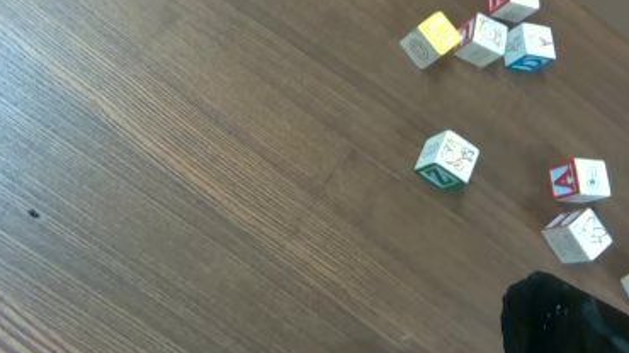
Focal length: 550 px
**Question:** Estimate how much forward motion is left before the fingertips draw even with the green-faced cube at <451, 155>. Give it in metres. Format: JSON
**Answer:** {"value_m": 0.278}

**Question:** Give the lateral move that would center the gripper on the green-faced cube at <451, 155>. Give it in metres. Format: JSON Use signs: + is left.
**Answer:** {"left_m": -0.145}

